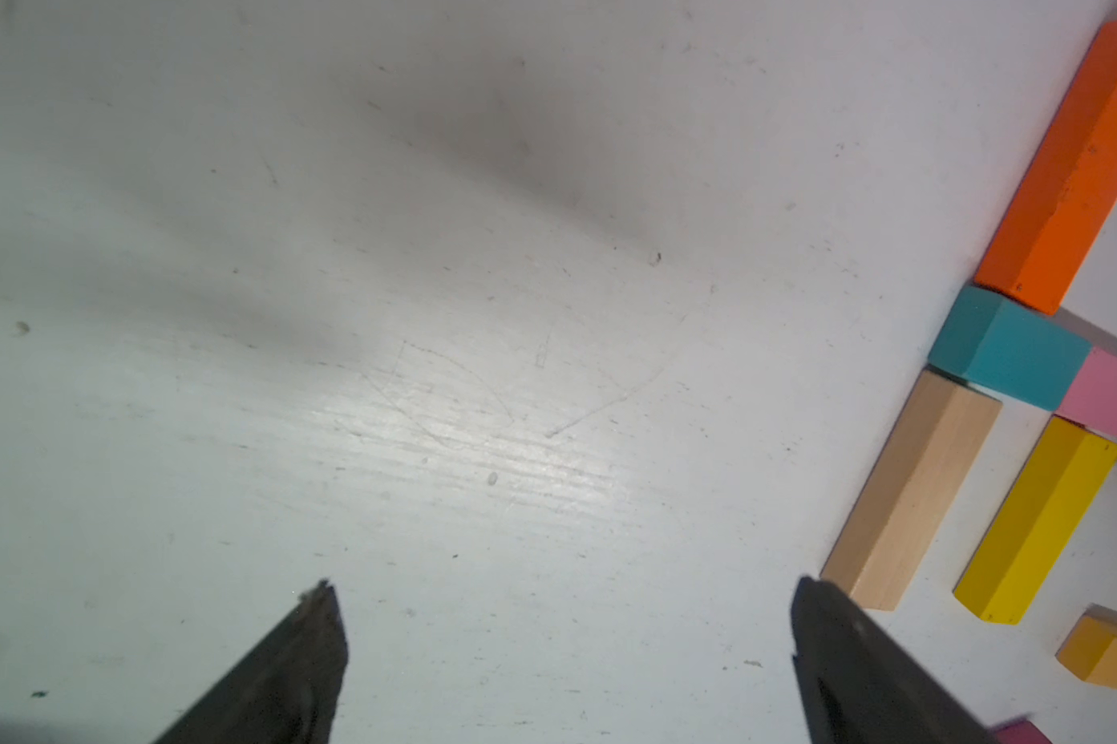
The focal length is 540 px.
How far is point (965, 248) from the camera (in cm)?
18.5
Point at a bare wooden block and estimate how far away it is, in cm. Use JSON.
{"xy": [947, 417], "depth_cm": 18.9}
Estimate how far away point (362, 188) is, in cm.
12.5
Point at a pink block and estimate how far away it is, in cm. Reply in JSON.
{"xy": [1112, 394], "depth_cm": 21.6}
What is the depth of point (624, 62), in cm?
13.4
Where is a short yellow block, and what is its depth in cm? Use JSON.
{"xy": [1064, 470], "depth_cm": 22.5}
